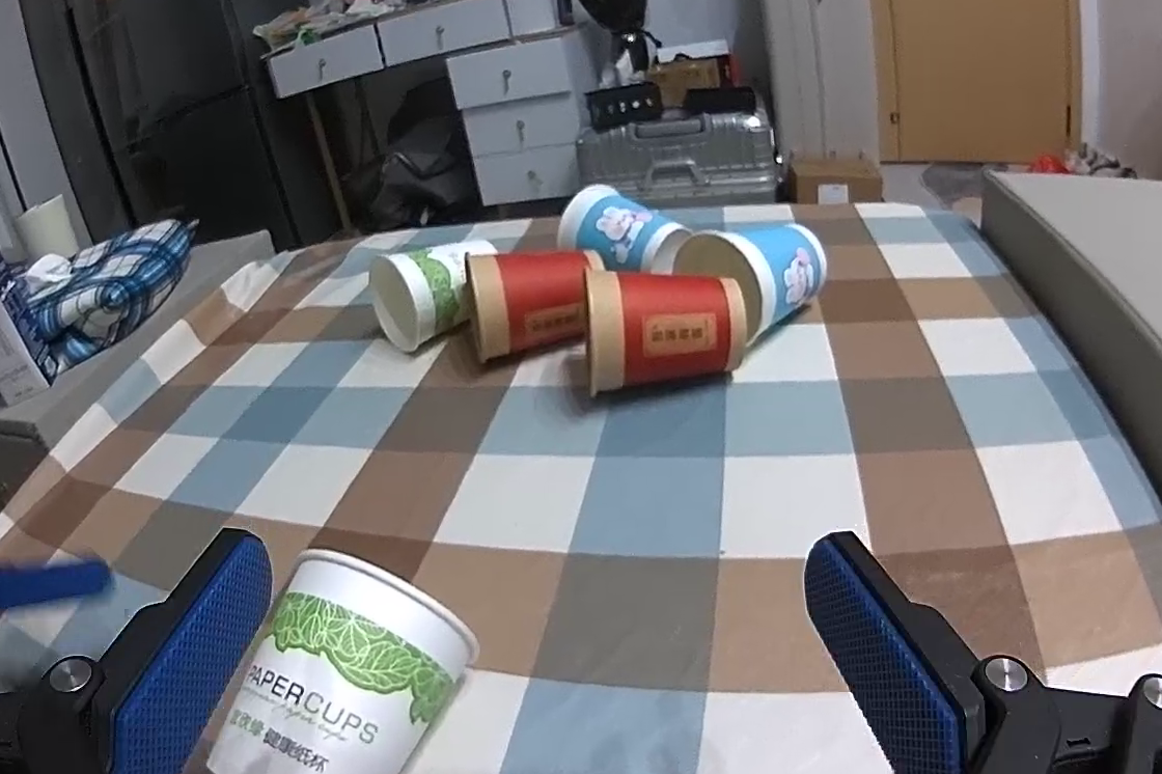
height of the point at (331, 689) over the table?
2 inches

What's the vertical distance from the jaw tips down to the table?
4 inches

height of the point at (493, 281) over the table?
2 inches

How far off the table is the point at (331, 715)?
2 inches

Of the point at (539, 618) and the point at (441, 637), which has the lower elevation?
the point at (539, 618)

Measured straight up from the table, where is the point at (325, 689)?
2 inches

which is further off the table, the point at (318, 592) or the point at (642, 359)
the point at (318, 592)

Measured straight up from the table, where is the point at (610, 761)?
0 inches

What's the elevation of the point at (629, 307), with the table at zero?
2 inches

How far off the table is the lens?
8 inches

